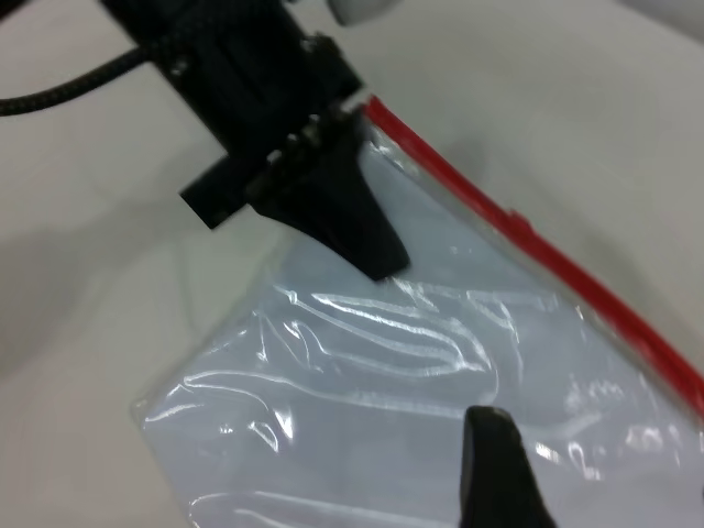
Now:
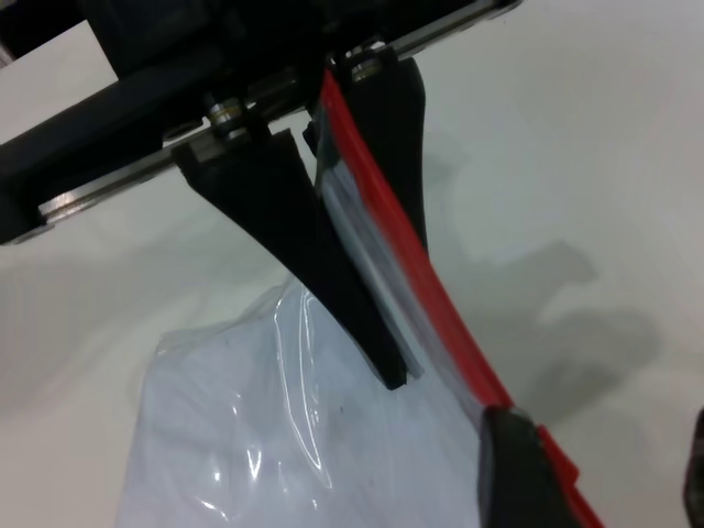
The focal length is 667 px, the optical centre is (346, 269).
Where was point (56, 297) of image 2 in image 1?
[49, 291]
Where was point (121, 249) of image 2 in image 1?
[98, 246]
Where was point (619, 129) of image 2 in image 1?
[479, 125]
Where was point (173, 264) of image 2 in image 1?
[148, 254]
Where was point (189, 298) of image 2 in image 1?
[168, 281]
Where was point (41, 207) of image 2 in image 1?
moved
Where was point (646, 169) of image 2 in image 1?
[499, 155]
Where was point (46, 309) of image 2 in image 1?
[43, 302]
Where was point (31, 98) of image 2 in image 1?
out of view
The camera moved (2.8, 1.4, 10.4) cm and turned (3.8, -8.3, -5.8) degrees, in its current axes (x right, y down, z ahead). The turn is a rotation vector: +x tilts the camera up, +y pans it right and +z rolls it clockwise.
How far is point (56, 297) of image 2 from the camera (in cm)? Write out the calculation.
Match in image 1: (49, 291)
Lens distortion: small
Without the rotation = (49, 291) rotated by (-3.8, 8.3, 5.8) degrees = (155, 309)
Disparity in x = 155 - 56 = 99 px
Pixels from centre = 155 - 346 = -191 px
Depth = (focal length * move right - pixels from centre * move ahead) / disparity = (667 * 2.8 - (-191) * 10.4) / 99 = (1867.6 - (-1986.4)) / 99 = 3854 / 99 = 38.9 cm
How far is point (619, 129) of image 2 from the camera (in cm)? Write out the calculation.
Match in image 1: (479, 125)
Lens distortion: small
Without the rotation = (479, 125) rotated by (-3.8, 8.3, 5.8) degrees = (593, 185)
Disparity in y = 185 - 129 = 56 px
Pixels from centre = 185 - 269 = -84 px
Depth = (focal length * move down - pixels from centre * move ahead) / disparity = (667 * 1.4 - (-84) * 10.4) / 56 = (933.8 - (-873.6)) / 56 = 1807.4 / 56 = 32.3 cm
